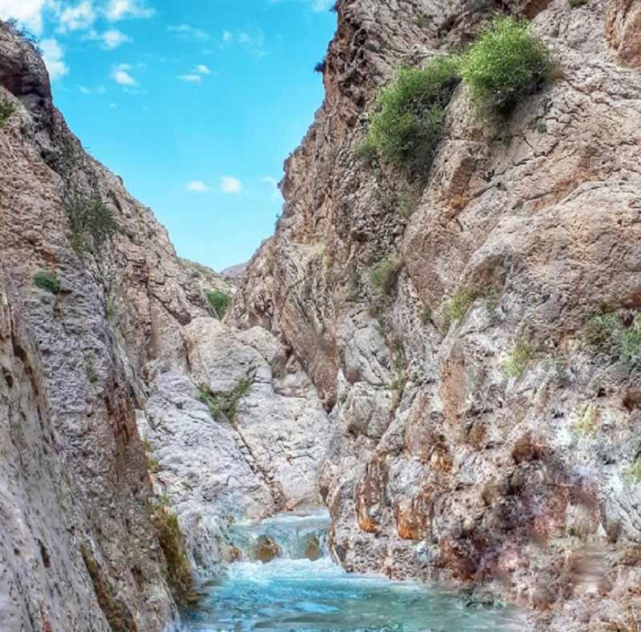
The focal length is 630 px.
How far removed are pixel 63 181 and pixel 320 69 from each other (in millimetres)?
21507

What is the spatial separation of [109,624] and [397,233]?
1786 cm

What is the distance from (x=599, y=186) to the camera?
12.6 meters

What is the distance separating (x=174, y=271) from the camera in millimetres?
42031

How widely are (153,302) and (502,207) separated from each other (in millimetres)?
26591

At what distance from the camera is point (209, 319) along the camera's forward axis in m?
34.9

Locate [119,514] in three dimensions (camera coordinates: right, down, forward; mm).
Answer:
(-2494, 2465, 7773)

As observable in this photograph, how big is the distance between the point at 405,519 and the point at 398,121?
12.4 meters

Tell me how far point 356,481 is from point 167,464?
30.9 feet

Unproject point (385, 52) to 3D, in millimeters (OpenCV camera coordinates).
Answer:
(2779, -11207, 26641)

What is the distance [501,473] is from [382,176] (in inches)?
578

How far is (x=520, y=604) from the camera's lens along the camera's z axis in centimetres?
919

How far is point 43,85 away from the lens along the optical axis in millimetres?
28016

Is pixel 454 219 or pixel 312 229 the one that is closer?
pixel 454 219

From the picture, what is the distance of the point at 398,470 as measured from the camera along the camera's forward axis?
46.9 ft

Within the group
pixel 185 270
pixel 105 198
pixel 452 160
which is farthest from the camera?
pixel 185 270

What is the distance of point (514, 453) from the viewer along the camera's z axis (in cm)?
1047

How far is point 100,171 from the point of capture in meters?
44.1

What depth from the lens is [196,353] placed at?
3231 cm

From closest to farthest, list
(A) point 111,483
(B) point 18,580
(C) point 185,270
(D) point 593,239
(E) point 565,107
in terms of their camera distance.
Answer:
(B) point 18,580 → (A) point 111,483 → (D) point 593,239 → (E) point 565,107 → (C) point 185,270

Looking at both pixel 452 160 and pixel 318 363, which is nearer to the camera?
pixel 452 160

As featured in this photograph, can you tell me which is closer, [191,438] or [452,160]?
[452,160]

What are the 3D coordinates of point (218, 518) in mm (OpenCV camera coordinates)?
(-3201, 6365, 19703)
